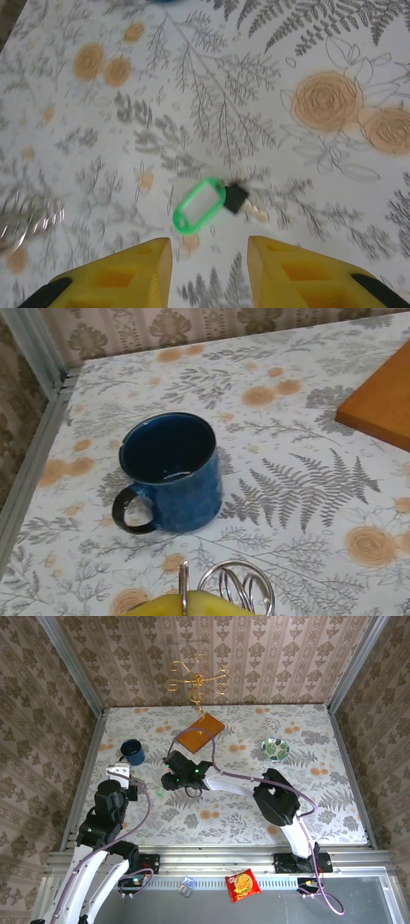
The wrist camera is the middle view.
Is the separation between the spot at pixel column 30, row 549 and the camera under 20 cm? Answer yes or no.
No.
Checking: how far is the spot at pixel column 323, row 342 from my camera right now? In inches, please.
I'd say 22.4 in.
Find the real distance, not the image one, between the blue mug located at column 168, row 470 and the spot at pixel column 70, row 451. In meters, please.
Roughly 0.169 m in a straight line.
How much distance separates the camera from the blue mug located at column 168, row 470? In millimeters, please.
The depth is 400 mm.
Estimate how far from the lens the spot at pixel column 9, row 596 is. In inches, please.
Its depth is about 14.2 in.
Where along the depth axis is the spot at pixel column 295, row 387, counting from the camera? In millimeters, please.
That's 508 mm.
